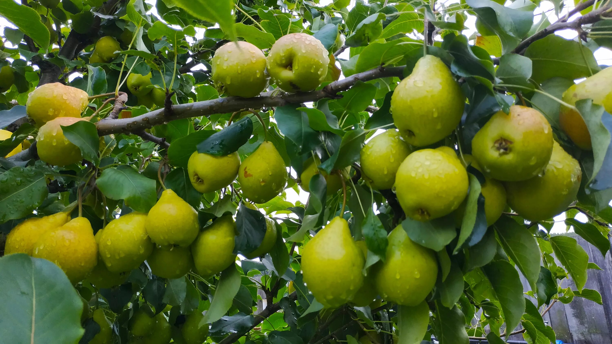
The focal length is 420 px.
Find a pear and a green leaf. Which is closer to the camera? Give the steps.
Pear: at (332, 264), depth ≈ 40.9 cm
Green leaf: at (128, 187), depth ≈ 50.9 cm
Depths: 40.9 < 50.9
Closer: pear
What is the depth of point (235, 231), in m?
0.527
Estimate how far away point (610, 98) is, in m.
0.390
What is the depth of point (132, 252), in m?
0.493
